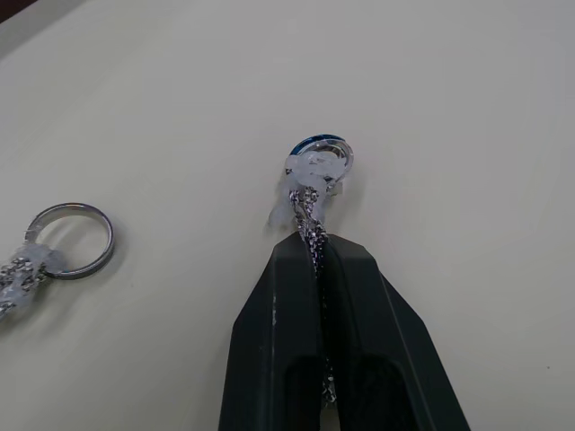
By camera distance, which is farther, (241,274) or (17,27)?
(17,27)

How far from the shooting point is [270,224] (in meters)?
0.104

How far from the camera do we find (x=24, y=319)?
0.293 ft

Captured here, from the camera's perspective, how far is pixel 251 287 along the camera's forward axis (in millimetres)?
94

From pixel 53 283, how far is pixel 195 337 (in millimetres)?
43

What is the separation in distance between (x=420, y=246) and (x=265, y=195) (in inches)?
1.93

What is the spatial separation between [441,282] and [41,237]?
0.115 m

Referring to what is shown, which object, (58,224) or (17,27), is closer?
(58,224)

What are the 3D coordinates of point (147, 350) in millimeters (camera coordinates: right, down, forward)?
(-34, 33, 86)

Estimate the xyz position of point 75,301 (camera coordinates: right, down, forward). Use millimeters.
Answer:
(-56, 22, 92)

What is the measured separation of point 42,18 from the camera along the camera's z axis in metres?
0.158

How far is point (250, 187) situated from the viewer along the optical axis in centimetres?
11.2

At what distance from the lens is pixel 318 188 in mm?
106

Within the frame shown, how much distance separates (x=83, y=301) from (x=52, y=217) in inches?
1.02

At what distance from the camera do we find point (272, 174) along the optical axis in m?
0.114

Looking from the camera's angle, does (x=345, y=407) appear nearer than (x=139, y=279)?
Yes

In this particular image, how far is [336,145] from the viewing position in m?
0.113
